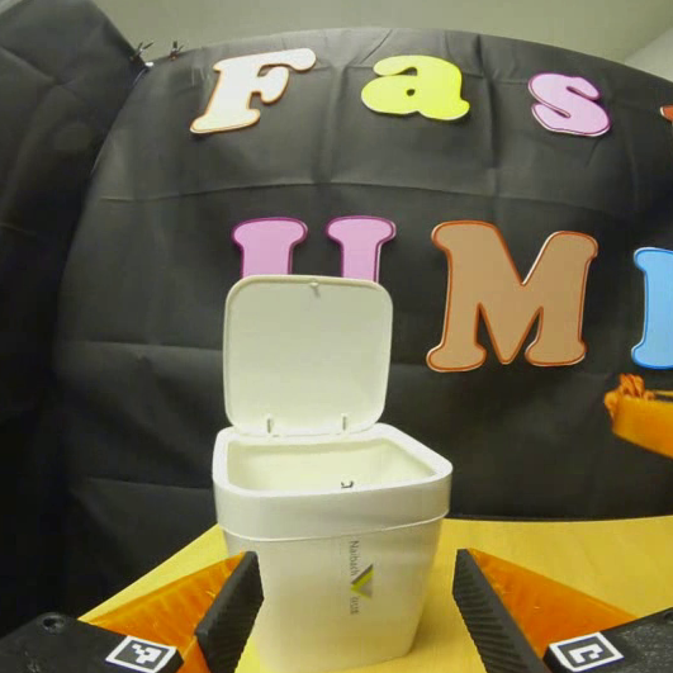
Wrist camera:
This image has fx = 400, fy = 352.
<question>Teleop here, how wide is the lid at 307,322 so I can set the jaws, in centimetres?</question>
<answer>~18.6cm</answer>
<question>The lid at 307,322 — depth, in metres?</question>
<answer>~0.427m</answer>
